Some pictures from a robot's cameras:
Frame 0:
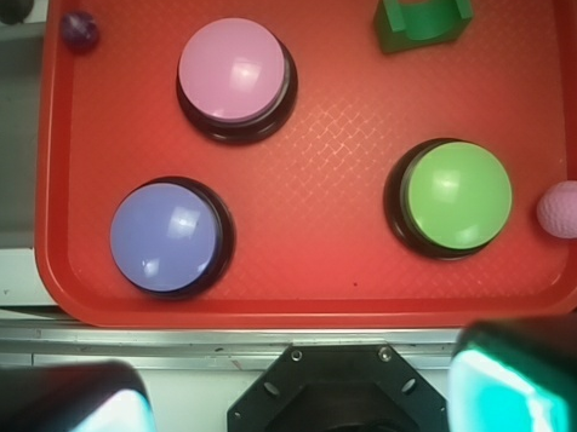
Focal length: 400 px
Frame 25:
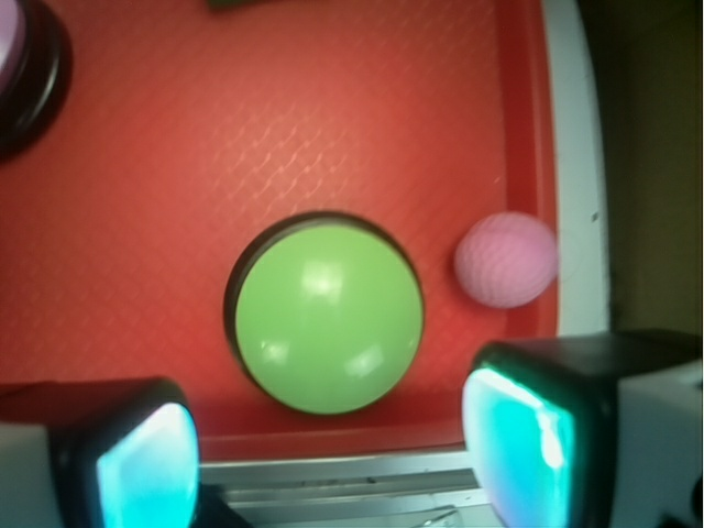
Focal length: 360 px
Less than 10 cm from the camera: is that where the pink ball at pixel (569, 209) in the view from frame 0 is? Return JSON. {"result": false}
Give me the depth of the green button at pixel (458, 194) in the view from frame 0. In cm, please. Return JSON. {"result_cm": 26.3}
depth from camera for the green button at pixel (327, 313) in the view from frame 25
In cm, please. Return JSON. {"result_cm": 13.6}
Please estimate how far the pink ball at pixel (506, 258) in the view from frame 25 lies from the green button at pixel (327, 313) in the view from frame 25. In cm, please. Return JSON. {"result_cm": 7.5}
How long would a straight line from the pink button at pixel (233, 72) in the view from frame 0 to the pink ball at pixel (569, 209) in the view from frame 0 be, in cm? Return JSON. {"result_cm": 24.6}
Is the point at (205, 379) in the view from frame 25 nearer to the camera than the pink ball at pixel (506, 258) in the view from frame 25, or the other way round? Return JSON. {"result": "pink ball at pixel (506, 258) in the view from frame 25"}
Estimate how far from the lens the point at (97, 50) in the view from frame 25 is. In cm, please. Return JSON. {"result_cm": 16.3}
